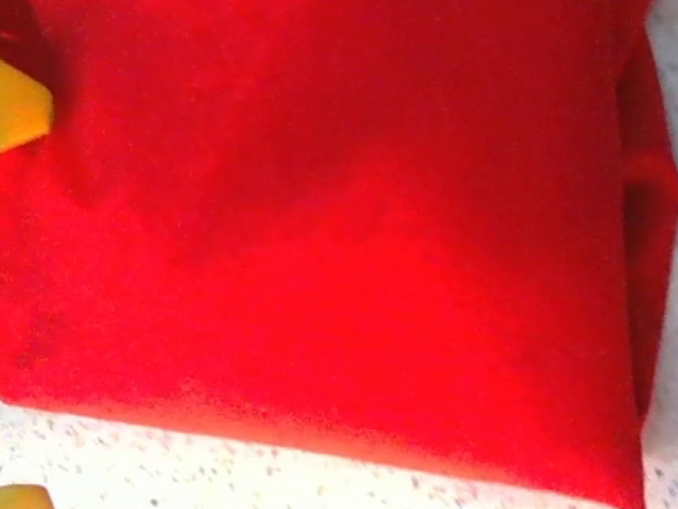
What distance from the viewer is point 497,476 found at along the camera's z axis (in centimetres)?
17.5

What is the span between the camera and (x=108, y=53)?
244mm

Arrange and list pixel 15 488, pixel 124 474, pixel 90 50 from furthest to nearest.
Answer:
pixel 124 474
pixel 90 50
pixel 15 488

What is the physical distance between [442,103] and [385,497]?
12.0 centimetres

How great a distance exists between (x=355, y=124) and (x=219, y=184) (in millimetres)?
49

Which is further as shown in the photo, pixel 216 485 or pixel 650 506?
pixel 216 485

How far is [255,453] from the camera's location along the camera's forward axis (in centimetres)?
24.2

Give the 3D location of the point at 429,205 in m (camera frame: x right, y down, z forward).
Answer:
(0.024, -0.013, 0.179)

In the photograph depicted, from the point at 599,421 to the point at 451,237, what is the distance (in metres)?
0.058

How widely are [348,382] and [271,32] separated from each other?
10.4cm

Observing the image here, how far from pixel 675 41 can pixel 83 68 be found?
7.64 inches

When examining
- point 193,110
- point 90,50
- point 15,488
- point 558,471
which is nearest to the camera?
point 15,488

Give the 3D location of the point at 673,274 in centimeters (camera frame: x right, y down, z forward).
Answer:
(8.3, 0.5, 16.6)

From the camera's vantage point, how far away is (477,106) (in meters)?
0.174

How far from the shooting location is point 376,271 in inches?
7.40

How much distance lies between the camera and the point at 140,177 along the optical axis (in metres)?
0.231

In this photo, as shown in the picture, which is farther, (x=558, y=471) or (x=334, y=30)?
(x=334, y=30)

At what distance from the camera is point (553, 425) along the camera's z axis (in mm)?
165

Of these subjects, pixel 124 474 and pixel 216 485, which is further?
pixel 124 474

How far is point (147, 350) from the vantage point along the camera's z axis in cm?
23.1

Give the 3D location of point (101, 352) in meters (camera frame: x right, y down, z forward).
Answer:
(-0.081, 0.034, 0.243)

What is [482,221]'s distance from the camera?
17.2 centimetres

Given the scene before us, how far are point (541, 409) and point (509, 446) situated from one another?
0.013 meters
